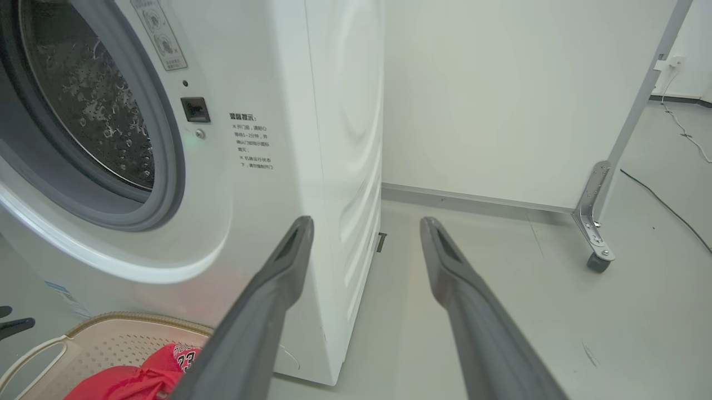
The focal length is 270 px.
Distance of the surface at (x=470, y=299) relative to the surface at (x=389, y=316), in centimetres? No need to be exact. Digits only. 54
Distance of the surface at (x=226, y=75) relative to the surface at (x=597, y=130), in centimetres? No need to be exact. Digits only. 80
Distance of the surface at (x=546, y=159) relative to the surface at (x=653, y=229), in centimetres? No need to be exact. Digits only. 46
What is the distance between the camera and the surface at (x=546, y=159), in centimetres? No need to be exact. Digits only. 70
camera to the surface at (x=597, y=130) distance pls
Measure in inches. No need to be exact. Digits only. 25
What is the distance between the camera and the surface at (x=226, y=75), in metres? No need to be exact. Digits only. 0.19
